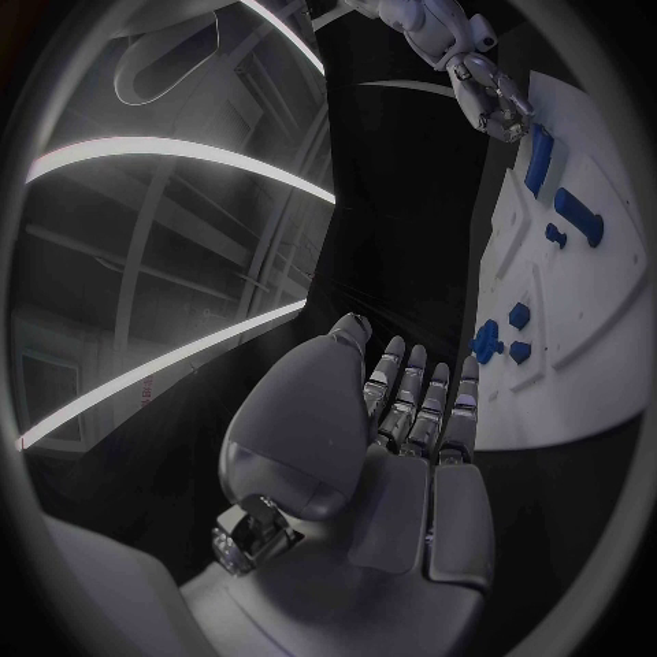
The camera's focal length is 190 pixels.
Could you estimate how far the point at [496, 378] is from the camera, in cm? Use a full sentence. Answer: Along the camera's viewing axis, the point at [496, 378] is 17.3 centimetres out.
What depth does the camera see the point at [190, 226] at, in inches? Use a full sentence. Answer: The point at [190, 226] lies at roughly 70.9 inches from the camera.
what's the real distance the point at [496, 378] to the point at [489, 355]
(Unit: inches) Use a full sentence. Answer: The point at [489, 355] lies at a distance from the point at [496, 378] of about 1.5 inches.
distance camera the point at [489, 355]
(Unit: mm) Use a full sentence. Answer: In this image, the depth of the point at [489, 355] is roughly 201 millimetres.
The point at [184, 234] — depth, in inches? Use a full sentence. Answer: The point at [184, 234] is at a depth of 69.5 inches.
